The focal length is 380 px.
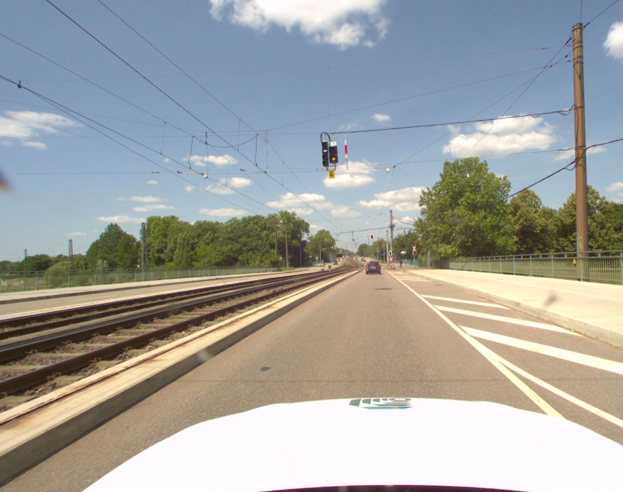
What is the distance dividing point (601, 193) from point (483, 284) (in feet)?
148

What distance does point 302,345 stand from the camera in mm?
6793

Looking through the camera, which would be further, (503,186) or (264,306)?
(503,186)

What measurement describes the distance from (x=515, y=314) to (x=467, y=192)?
1504 inches

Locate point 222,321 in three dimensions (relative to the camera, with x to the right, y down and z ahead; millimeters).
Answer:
(-1865, 1630, 8746)

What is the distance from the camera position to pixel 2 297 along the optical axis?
2154cm

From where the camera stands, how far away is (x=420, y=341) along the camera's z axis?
6.59 metres

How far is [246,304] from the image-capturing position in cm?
1218

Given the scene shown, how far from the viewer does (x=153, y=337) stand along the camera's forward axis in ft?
23.9

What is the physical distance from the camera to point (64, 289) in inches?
1053

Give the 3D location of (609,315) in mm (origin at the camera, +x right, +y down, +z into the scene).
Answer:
(5922, 1362, 6637)

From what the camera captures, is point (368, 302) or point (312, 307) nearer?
point (312, 307)

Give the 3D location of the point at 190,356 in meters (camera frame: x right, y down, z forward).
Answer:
(-1.65, 1.55, 5.72)

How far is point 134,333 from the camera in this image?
8.43 m

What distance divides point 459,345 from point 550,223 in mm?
56465

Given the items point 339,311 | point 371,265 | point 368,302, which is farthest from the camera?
point 371,265

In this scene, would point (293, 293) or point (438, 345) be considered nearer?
point (438, 345)

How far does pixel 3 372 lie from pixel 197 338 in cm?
238

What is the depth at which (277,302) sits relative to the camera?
38.7 ft

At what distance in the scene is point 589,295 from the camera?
9.53 m

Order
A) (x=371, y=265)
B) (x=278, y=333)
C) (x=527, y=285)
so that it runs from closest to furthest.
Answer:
(x=278, y=333) → (x=527, y=285) → (x=371, y=265)

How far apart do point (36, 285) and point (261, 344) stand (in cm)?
2535

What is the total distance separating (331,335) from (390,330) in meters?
1.24
